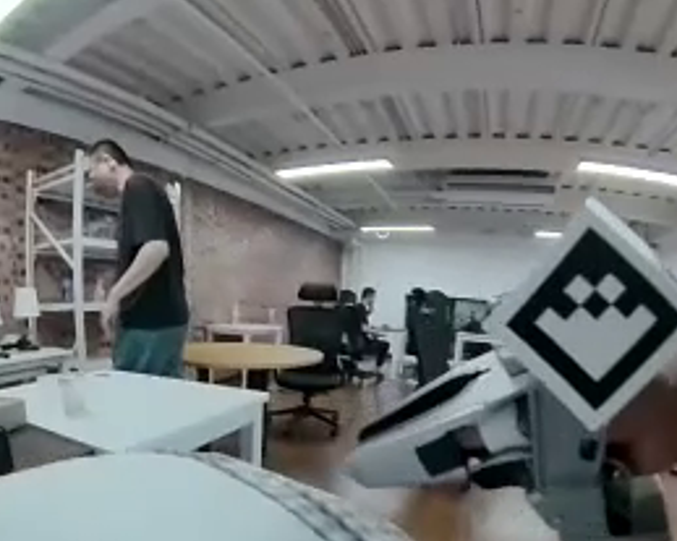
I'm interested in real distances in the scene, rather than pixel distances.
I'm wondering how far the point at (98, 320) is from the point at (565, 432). about 3.56 metres
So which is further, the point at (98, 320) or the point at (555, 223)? the point at (555, 223)
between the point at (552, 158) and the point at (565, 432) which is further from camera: the point at (552, 158)
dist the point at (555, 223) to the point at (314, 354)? about 4.99 metres
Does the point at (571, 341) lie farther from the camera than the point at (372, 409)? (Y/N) N
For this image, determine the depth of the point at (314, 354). about 2.28 metres
